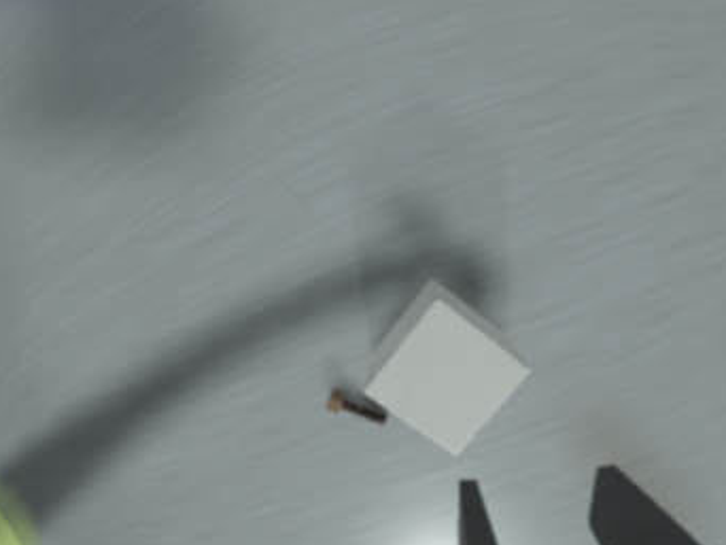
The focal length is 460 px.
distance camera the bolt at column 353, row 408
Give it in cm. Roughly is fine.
18 cm.
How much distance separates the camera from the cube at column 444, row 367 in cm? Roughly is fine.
14 cm.
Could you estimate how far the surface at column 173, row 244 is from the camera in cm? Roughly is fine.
19 cm.
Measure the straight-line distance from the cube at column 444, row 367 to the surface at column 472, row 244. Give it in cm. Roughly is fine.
6 cm.
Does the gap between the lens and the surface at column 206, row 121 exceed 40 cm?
No.
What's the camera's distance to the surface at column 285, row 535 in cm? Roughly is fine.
20 cm.
